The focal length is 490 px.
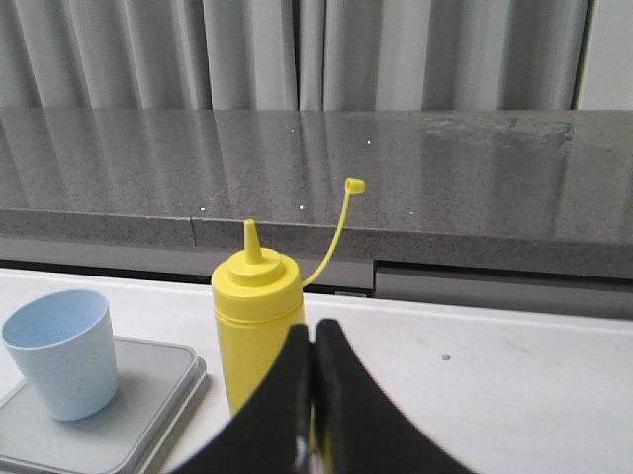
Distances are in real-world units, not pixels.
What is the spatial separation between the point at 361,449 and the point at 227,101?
1.19m

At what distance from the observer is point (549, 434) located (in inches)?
15.82

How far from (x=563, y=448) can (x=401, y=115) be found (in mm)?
769

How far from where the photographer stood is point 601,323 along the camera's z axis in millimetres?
527

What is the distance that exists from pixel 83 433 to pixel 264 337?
179 mm

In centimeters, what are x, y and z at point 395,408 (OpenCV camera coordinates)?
(1.3, 2.9, 7.8)

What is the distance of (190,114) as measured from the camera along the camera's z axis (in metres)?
1.15

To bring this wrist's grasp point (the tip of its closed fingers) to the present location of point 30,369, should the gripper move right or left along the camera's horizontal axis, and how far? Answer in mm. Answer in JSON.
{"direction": "left", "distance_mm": 211}

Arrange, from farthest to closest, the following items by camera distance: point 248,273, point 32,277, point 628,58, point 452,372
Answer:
1. point 628,58
2. point 32,277
3. point 452,372
4. point 248,273

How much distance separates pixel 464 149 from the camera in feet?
2.63

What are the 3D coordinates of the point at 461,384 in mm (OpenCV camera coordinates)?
(138, 148, 456)

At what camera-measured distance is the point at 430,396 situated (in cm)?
44.5

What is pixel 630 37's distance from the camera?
95.1cm

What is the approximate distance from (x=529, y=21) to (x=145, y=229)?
0.87 meters

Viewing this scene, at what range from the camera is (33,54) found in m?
1.24

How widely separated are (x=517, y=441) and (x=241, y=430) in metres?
0.40

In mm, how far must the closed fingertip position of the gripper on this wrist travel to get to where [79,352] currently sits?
307

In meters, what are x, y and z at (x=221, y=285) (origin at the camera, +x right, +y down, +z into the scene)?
(-0.062, 0.040, 0.327)

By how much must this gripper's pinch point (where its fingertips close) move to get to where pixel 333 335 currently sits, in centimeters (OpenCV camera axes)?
(0.1, -0.8, -1.2)

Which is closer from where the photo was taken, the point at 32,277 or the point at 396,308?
the point at 396,308

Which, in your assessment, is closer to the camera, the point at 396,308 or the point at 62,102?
the point at 396,308

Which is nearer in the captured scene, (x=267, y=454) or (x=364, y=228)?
(x=267, y=454)

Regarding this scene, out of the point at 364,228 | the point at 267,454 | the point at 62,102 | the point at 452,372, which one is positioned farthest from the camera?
the point at 62,102

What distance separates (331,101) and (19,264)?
2.321ft

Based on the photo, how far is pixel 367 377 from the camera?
0.09 m

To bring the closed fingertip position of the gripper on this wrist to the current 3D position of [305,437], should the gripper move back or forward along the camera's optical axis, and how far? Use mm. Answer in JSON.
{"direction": "back", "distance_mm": 47}

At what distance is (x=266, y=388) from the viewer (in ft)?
0.28
